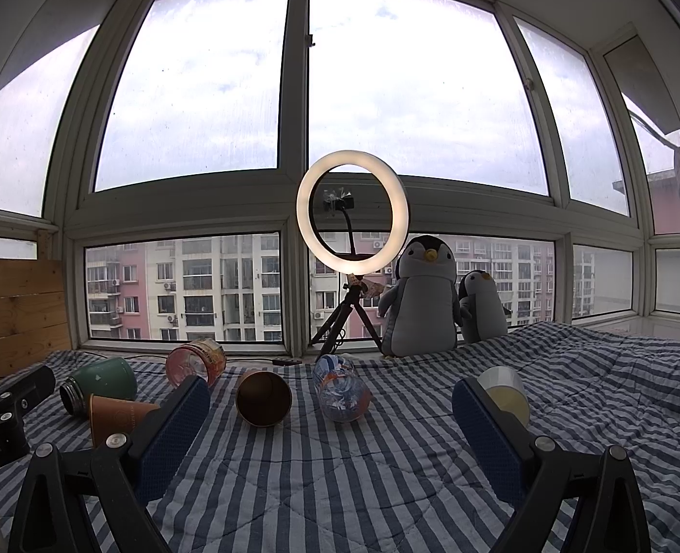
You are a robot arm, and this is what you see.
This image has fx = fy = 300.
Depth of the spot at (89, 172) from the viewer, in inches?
~24.8 in.
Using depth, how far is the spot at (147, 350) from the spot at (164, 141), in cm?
~58.9 cm.
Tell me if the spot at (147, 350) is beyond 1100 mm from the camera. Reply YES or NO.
NO.
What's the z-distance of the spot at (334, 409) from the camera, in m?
~0.357 m.
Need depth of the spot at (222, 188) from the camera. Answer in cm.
~68.4 cm.
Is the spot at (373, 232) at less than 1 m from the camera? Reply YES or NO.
YES.
